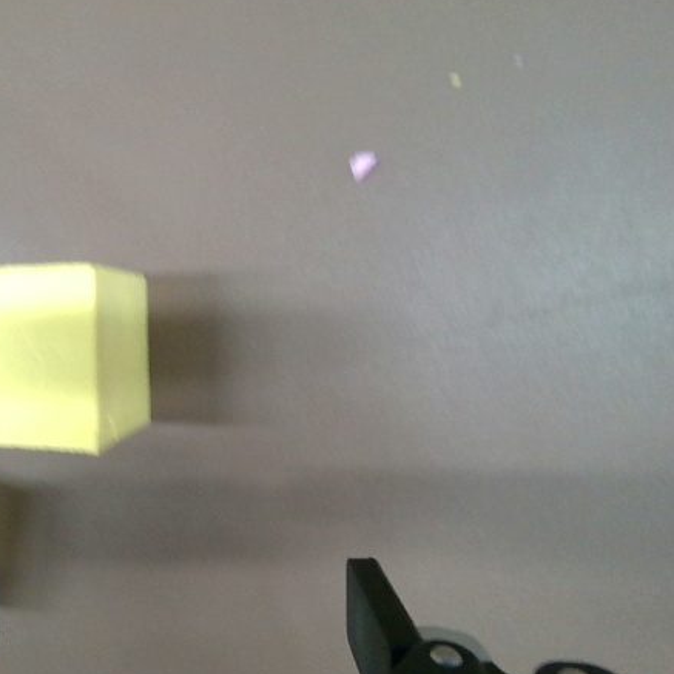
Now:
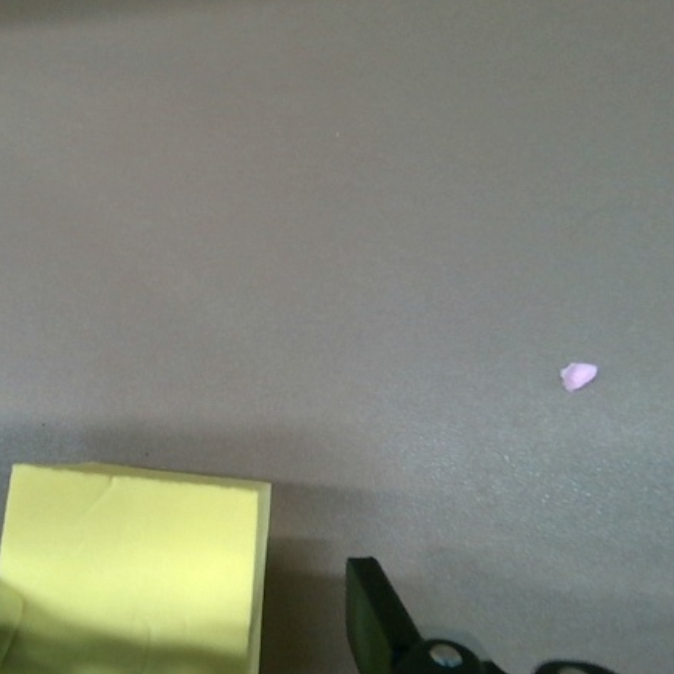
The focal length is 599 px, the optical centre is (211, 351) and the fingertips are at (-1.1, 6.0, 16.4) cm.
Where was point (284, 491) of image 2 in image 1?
[158, 279]
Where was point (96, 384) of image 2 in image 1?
[9, 221]
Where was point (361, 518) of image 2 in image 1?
[220, 295]
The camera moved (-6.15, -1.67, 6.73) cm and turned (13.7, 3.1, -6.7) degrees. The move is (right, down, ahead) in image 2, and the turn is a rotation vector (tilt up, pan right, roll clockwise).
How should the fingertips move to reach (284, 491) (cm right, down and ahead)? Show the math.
In image 1: (158, 279)
Lens distortion: small
Corrected for the turn = (158, 279) rotated by (-13.7, -3.1, 6.7) degrees = (126, 415)
Parallax in x = 126 − 284 = -158 px
Pixels from centre = 126 − 211 = -85 px
Depth = (focal length × move right − pixels from centre × move ahead) / parallax = (599 × (-6.15) − (-85) × 6.73) / (-158) = (-3683.85 − (-572.05)) / (-158) = -3111.8 / (-158) = 19.7 cm
Right of the camera = (x − centre x) × depth / focal length = (284 − 211) × 19.7 / 599 = 2.4 cm
Down from the camera = (y − centre y) × depth / focal length = (491 − 351) × 19.7 / 599 = 4.6 cm
From the fingertips = (right, down, depth) − fingertips = (2.4, 4.6, 19.7) − (-1.1, 6.0, 16.4) = (3.5, -1.4, 3.3) cm
If I closed now, would that point be between the fingertips? no
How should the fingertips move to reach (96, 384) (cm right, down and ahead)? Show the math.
In image 1: (9, 221)
Lens distortion: small
Corrected for the turn = (9, 221) rotated by (-13.7, -3.1, 6.7) degrees = (-14, 341)
Parallax in x = -14 − 96 = -110 px
Pixels from centre = -14 − 211 = -225 px
Depth = (focal length × move right − pixels from centre × move ahead) / parallax = (599 × (-6.15) − (-225) × 6.73) / (-110) = (-3683.85 − (-1514.25)) / (-110) = -2169.6 / (-110) = 19.7 cm
Right of the camera = (x − centre x) × depth / focal length = (96 − 211) × 19.7 / 599 = -3.8 cm
Down from the camera = (y − centre y) × depth / focal length = (384 − 351) × 19.7 / 599 = 1.1 cm
From the fingertips = (right, down, depth) − fingertips = (-3.8, 1.1, 19.7) − (-1.1, 6.0, 16.4) = (-2.7, -4.9, 3.3) cm
If I closed now, would that point be between the fingertips? no
